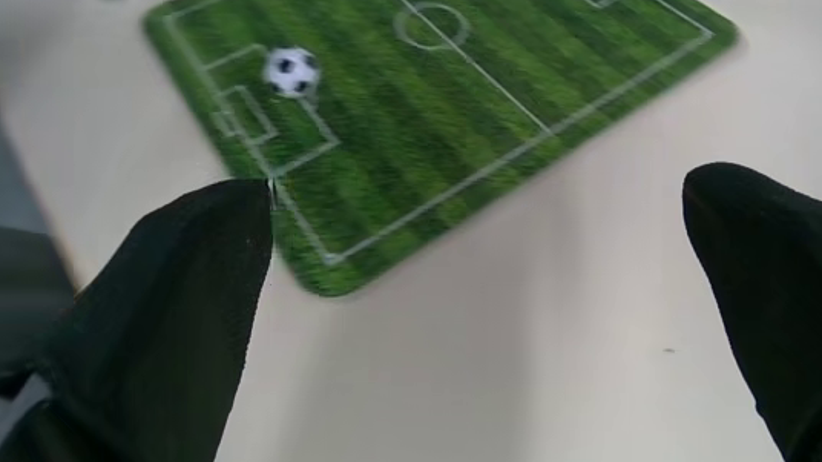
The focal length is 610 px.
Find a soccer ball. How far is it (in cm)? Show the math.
Pixel: (290, 72)
Endpoints: (264, 72), (319, 72)
Apparent size = 319 − 264 = 55 px
Real size ≈ 2.5 cm
Distance = focal length × real size / apparent size = 610 × 2.5 / 55 = 27.7 cm
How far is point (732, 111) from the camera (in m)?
0.26
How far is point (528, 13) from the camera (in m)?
0.30
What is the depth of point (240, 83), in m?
0.28
